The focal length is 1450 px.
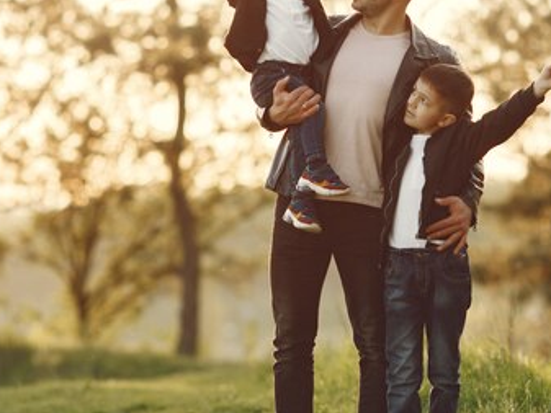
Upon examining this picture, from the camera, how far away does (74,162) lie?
1167 inches

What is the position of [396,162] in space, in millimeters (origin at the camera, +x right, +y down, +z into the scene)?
(476, -174, 5716)

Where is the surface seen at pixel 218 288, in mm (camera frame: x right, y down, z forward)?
(-1390, 1985, 35129)

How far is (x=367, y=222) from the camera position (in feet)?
18.9

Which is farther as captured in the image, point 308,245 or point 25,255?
point 25,255

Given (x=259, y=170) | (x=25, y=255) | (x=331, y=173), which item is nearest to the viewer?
(x=331, y=173)

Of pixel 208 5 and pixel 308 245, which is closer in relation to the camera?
pixel 308 245

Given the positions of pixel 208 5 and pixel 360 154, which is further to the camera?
pixel 208 5

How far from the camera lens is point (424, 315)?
19.0 ft

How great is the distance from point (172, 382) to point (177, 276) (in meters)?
19.3

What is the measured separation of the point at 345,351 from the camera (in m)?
10.5

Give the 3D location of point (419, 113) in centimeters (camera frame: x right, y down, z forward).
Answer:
(55, -36, 561)

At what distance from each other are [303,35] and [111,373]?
12.4 m

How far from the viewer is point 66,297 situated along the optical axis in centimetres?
3456

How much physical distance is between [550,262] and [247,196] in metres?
7.81

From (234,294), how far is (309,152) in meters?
27.9

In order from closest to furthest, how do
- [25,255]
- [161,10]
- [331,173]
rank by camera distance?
[331,173] < [161,10] < [25,255]

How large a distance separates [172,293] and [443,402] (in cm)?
2853

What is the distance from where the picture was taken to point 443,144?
5.69 meters

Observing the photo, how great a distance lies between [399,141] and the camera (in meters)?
5.75

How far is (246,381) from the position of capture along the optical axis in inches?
515

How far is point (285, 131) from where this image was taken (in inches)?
228

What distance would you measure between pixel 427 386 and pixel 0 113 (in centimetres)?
2049
